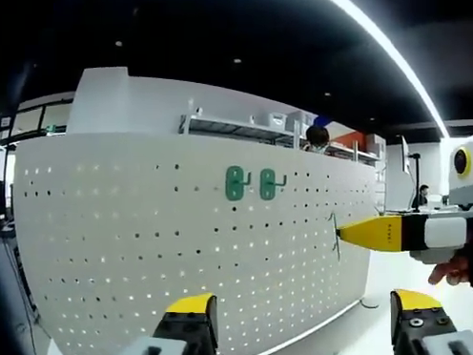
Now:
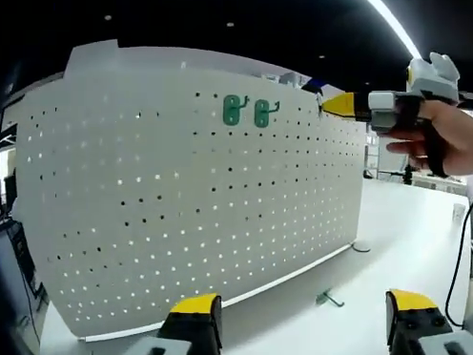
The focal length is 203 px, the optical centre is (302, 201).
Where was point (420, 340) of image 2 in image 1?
on the gripper
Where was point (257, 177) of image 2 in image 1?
[263, 251]
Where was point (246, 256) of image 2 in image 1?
[254, 325]
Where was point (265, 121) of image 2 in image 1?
[271, 193]
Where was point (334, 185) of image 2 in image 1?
[343, 248]
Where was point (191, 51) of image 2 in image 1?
[198, 85]
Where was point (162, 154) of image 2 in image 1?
[163, 232]
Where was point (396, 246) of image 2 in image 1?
hidden
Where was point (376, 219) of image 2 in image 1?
[384, 268]
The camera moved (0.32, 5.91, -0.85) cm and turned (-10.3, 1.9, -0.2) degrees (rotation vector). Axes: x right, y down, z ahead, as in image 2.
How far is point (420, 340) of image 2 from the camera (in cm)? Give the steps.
Same point in image 1: it moves with the camera, so can't triangulate
Depth: about 5.5 cm
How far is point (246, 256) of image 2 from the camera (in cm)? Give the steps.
Same point in image 1: (254, 325)
Lens distortion: too large to triangulate
Depth: about 32.1 cm
